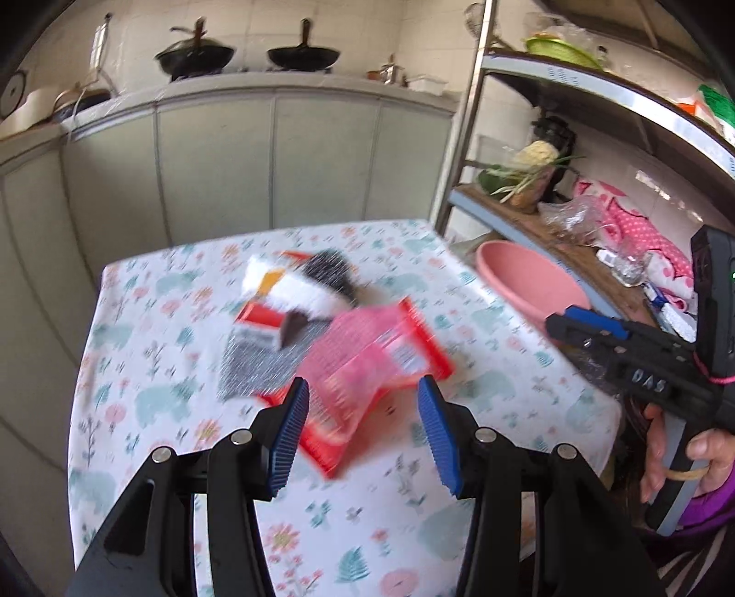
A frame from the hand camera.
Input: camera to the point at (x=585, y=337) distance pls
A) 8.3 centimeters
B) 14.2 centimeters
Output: B
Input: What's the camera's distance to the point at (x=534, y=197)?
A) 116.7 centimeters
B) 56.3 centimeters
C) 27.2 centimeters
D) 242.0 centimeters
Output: B
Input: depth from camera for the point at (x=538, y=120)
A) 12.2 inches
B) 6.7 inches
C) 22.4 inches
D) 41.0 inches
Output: C
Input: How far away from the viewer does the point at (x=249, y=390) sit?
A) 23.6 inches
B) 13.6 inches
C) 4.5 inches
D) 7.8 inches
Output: D
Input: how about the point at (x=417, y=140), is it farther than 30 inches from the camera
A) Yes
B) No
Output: A
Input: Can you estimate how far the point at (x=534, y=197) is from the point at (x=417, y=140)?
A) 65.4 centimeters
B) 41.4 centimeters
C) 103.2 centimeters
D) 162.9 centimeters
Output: A
